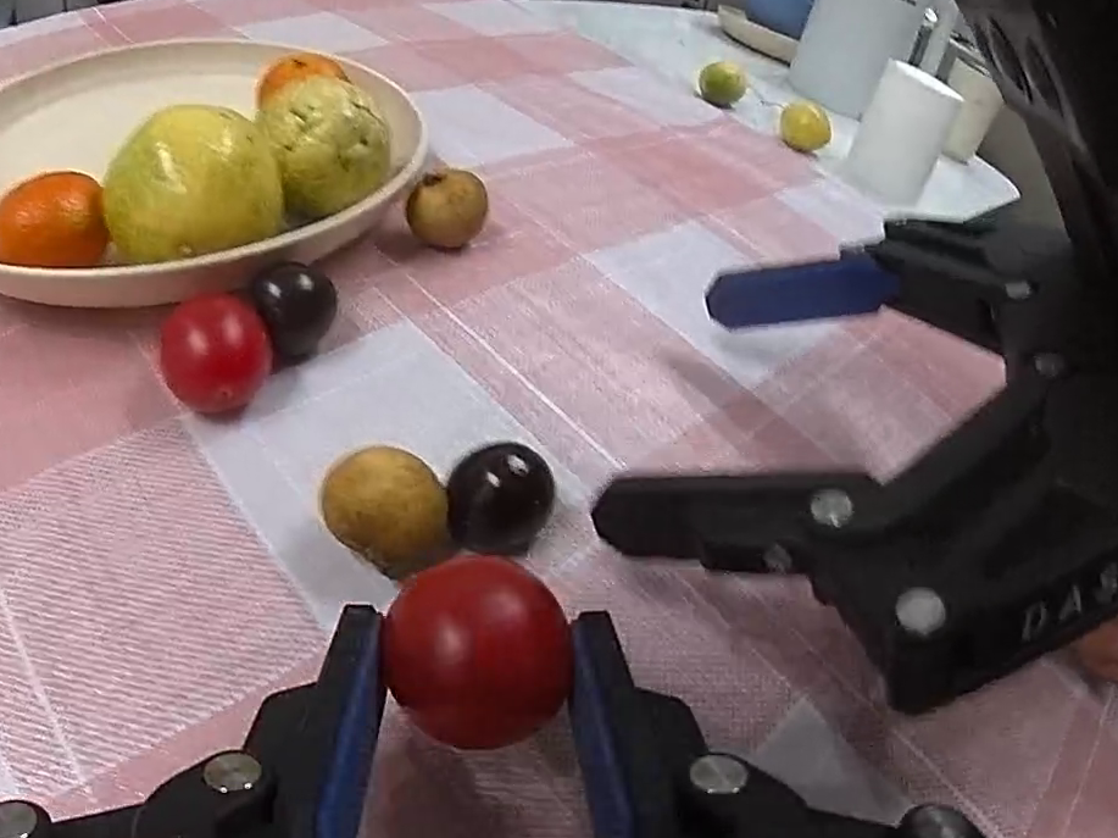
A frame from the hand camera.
(1) Relative to the small brown fruit at pixel (450, 203), does the red tomato at pixel (478, 638) belong to the background or the foreground of the shot? Format: JSON
Solution: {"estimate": "the foreground"}
(2) Looking from the bottom of the picture upward, is the small brown fruit at pixel (450, 203) seen earlier than the red tomato at pixel (478, 638)? Format: JSON
Solution: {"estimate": "no"}
